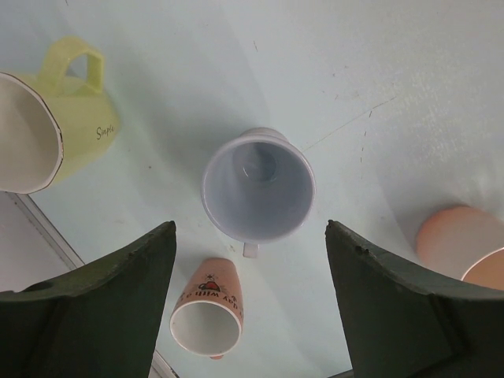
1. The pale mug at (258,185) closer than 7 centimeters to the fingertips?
No.
